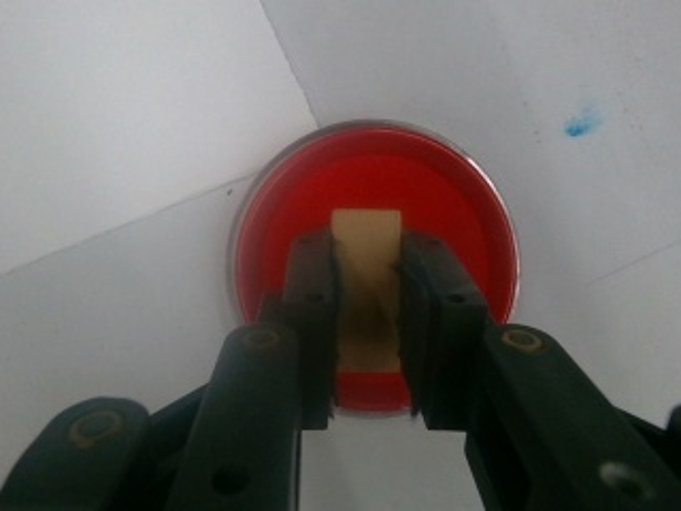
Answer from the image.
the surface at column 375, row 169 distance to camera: 13 cm.
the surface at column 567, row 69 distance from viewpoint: 14 cm.
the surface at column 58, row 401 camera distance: 13 cm.
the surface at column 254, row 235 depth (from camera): 12 cm.
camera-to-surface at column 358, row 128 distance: 12 cm.
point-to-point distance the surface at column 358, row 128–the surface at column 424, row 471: 10 cm.
